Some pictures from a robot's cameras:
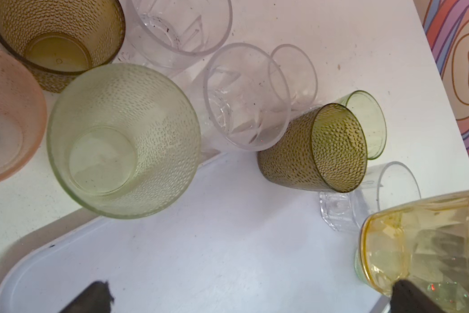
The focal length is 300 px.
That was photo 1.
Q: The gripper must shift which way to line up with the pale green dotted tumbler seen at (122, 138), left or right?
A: left
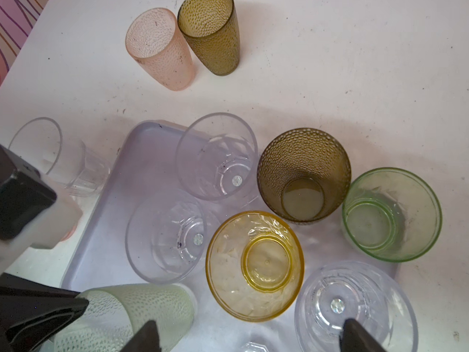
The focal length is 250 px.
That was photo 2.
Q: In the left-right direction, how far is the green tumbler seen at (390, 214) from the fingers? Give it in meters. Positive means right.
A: 0.16
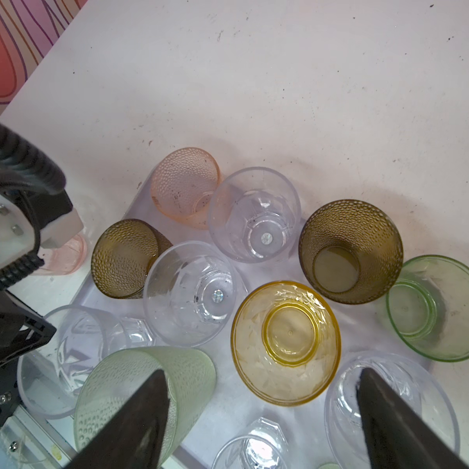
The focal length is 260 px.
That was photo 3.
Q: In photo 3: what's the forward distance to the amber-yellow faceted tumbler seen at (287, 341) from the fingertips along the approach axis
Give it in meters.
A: 0.14
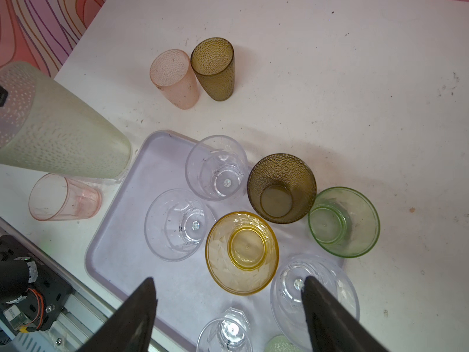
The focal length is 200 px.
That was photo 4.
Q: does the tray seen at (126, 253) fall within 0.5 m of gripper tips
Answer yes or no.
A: Yes.
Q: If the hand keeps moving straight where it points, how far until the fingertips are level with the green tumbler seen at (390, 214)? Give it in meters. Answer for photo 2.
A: 0.16
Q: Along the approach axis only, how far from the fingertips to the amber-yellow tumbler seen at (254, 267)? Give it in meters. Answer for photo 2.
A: 0.16
